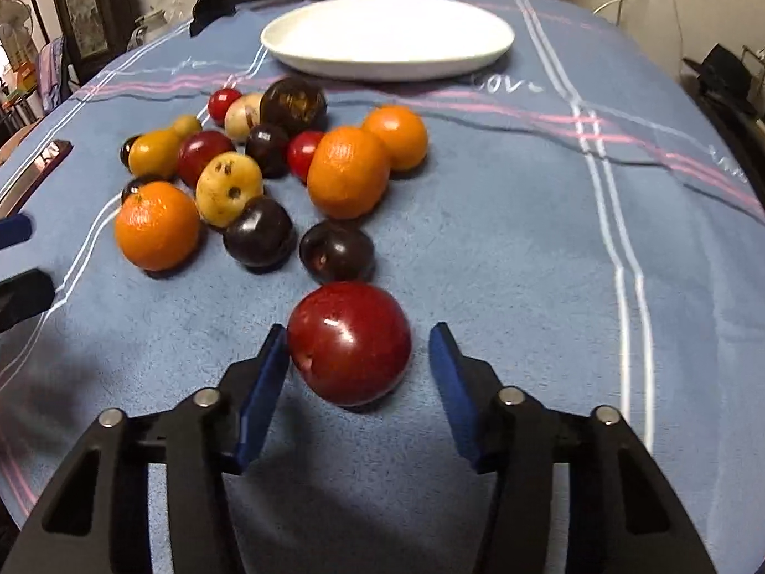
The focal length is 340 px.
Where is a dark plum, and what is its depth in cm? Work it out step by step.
Pixel: (337, 251)
Edges: (299, 253), (374, 249)
Size in pixels = sqrt((374 - 299)^2 + (253 - 249)^2) = 75 px
True size: about 3.2 cm
Distance from the camera = focal length * true size / size in pixels = 340 * 3.2 / 75 = 14.5 cm
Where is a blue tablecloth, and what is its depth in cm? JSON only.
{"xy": [503, 244], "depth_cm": 15.2}
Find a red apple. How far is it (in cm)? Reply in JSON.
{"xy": [349, 344], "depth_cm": 9.6}
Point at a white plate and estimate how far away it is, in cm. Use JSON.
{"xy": [387, 36], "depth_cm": 32.4}
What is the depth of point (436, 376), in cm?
10.8
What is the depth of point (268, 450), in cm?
10.4
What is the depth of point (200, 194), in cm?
15.7
